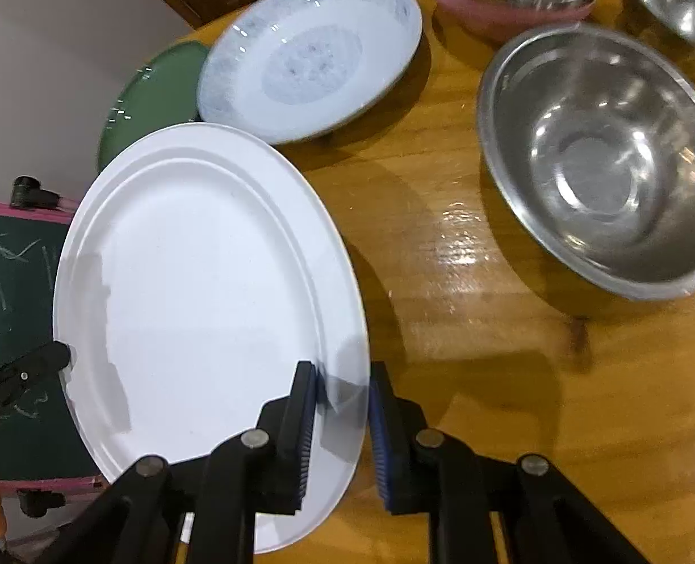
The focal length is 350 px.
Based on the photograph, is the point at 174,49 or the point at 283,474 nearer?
the point at 283,474

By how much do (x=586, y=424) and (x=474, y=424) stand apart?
6.8 centimetres

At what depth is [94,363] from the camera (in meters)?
0.180

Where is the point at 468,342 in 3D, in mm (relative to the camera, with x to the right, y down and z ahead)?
(66, 33, 179)

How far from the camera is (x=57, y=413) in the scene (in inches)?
16.61

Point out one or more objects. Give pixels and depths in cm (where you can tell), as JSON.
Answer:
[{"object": "blue-patterned plate", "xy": [310, 55], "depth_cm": 22.6}, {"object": "large steel bowl", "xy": [606, 158], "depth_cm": 15.5}, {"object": "round wooden table", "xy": [538, 402], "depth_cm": 16.2}, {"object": "pink bowl", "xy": [503, 10], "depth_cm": 13.1}, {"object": "green plate", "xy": [151, 95], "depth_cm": 29.0}, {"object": "smaller steel bowl", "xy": [685, 16]}]

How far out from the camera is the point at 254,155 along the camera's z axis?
0.130m

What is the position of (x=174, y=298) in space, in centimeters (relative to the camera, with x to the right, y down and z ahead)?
(-8.8, 0.8, 16.0)

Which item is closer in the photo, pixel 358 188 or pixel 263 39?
pixel 358 188

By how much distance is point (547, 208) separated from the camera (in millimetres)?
164

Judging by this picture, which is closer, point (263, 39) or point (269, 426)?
point (269, 426)

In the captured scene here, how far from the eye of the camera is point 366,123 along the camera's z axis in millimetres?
213

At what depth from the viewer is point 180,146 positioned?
144 millimetres

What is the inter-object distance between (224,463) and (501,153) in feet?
0.504

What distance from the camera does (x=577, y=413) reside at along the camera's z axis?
0.502ft

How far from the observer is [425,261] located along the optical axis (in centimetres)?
19.2

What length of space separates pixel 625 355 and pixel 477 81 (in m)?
0.192

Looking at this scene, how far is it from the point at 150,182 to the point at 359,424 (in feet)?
0.517
